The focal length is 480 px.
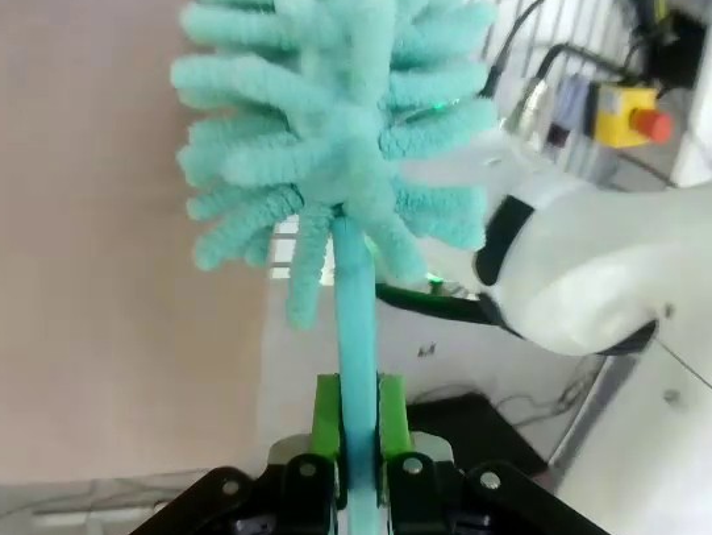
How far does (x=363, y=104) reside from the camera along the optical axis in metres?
0.091

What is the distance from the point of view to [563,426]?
2450 millimetres

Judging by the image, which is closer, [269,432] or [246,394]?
[246,394]

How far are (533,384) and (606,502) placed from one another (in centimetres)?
200.7

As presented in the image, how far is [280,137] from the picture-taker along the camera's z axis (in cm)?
9.3

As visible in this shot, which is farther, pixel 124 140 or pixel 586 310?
pixel 586 310

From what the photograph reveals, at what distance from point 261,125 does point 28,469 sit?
318 mm

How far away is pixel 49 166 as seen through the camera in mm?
197

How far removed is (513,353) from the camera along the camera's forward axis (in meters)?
1.865

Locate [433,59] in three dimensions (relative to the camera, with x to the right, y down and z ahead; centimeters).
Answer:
(1.7, -4.6, 9.7)

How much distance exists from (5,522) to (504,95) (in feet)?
6.870

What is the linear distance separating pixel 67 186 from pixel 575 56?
1.675 feet

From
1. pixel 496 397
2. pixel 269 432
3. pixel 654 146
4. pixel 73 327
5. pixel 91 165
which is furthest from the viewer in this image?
pixel 496 397

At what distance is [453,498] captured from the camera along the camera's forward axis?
98 mm

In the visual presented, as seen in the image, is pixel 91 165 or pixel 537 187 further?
pixel 537 187

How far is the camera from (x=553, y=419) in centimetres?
233.4

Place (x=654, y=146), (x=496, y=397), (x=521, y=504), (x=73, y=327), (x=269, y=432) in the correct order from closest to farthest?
(x=521, y=504), (x=73, y=327), (x=654, y=146), (x=269, y=432), (x=496, y=397)

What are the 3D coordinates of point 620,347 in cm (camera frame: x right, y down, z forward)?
(15.7, 4.6, 25.0)

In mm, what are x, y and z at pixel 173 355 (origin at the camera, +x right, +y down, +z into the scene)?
(-113, 53, 276)

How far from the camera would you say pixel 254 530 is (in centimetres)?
9.2

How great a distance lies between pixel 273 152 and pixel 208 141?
0.019 meters

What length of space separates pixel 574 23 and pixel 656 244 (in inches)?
14.86

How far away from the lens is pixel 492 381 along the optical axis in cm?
189.7
